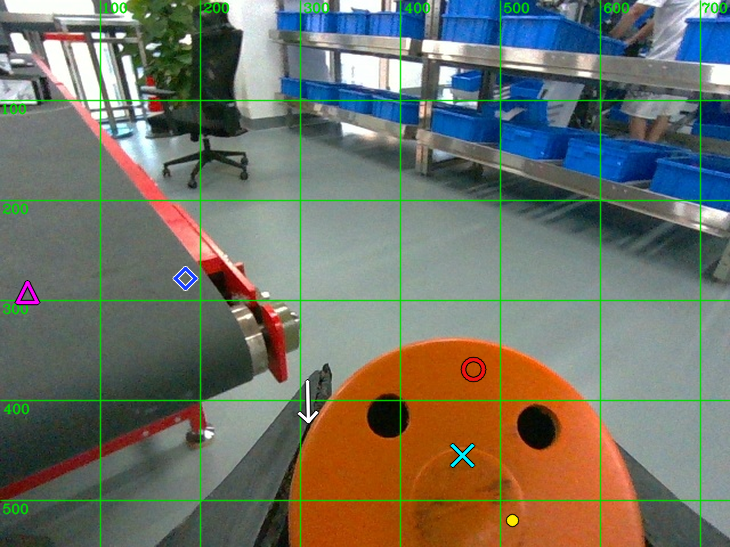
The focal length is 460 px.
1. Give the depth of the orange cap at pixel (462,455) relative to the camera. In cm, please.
About 6.3 centimetres
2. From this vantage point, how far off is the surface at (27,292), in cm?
About 52.7 centimetres
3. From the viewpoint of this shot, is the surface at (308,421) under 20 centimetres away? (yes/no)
Yes
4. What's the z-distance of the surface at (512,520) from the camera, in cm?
About 6.0 centimetres
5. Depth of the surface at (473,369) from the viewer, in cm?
About 6.6 centimetres
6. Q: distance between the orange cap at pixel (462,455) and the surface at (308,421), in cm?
About 2.6 centimetres
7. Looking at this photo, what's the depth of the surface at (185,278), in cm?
About 56.0 centimetres
